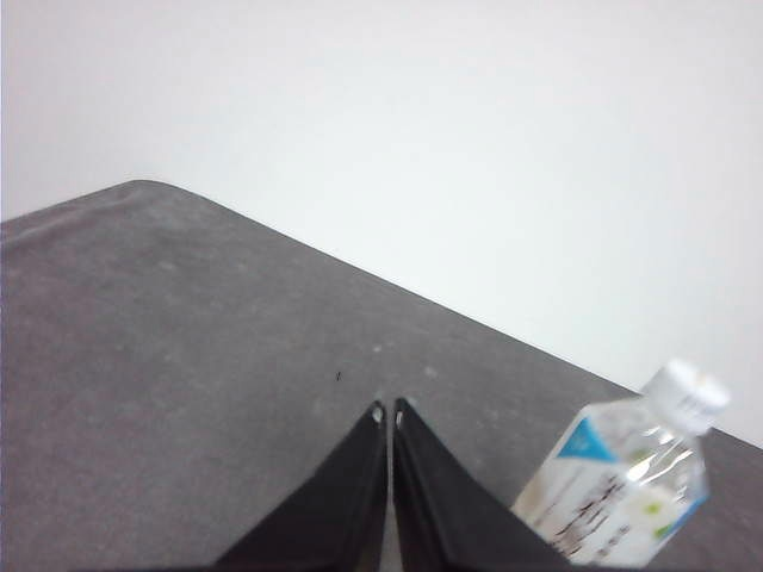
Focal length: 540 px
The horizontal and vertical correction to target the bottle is 9.9 cm to the right and 9.4 cm down.
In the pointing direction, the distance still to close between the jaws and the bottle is 8.8 cm.
